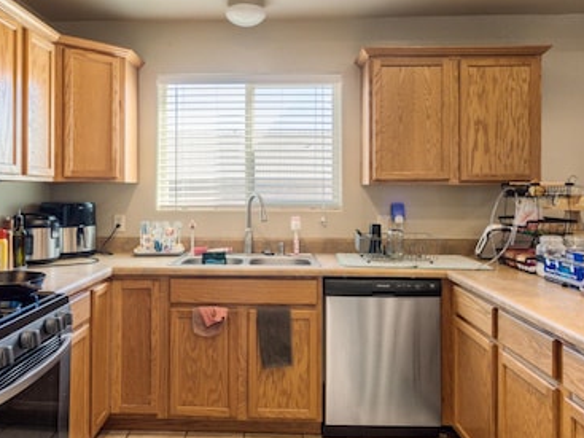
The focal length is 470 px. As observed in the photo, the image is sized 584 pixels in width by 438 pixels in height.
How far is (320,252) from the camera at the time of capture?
3167 millimetres

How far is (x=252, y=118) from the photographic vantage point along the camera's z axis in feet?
10.4

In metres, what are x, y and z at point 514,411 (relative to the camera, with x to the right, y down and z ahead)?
(0.85, 0.74, 1.94)

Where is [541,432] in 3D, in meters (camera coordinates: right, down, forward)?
(0.85, 0.73, 1.74)

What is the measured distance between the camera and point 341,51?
10.2 ft

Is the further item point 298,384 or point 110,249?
point 110,249

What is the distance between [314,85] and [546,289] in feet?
6.05

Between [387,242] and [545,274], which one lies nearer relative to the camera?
[545,274]

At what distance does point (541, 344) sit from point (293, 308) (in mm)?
1190

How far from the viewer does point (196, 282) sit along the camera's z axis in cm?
253

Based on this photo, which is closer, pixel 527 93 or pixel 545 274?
pixel 545 274

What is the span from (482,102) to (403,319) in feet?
4.45

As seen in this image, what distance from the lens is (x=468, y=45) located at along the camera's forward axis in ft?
9.91

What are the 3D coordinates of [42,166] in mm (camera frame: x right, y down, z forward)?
(-1348, -284, 2408)

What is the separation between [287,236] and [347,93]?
105cm

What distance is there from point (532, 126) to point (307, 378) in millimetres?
1934

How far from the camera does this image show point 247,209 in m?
3.13

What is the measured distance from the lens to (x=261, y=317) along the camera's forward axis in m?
2.53

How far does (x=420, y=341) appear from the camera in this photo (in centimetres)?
256

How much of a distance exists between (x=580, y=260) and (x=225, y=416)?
1860 mm

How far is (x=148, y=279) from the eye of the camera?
252 centimetres
